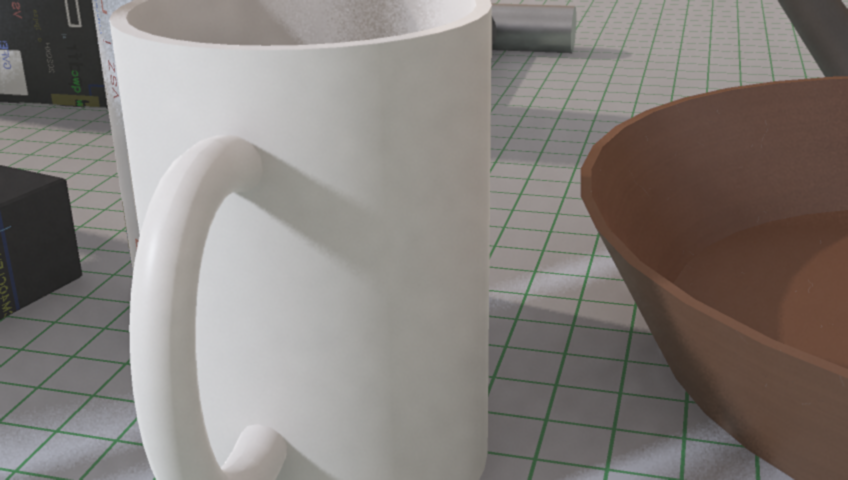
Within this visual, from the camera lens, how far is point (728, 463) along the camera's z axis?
0.236m

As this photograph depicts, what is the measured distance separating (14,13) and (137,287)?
0.397 meters

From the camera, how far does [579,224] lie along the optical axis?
365 mm

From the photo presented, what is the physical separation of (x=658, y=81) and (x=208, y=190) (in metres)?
0.416

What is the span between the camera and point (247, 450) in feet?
0.638

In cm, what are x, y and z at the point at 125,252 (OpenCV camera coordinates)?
(-10.2, 0.4, 35.0)

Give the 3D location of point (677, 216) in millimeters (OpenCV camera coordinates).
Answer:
(81, -8, 329)

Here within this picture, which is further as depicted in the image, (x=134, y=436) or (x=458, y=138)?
(x=134, y=436)

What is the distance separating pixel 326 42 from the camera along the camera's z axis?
0.239 m

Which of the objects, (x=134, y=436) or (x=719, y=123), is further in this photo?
(x=719, y=123)

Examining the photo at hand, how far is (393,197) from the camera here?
18.4cm

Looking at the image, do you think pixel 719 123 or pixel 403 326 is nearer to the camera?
pixel 403 326

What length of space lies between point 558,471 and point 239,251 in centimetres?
9.6

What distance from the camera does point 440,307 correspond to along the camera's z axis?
0.656ft

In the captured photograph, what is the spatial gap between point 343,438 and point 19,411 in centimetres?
10.7

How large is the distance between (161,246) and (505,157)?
0.954 feet

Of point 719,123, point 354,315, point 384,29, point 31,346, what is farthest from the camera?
point 719,123

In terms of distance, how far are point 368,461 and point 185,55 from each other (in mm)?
86

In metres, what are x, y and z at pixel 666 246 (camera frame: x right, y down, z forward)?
(0.075, 0.002, 0.317)

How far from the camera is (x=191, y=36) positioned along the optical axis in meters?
0.225

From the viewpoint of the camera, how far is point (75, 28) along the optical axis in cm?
49.4

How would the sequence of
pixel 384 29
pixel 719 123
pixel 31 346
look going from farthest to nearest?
pixel 719 123, pixel 31 346, pixel 384 29

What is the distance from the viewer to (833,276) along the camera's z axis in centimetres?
31.5
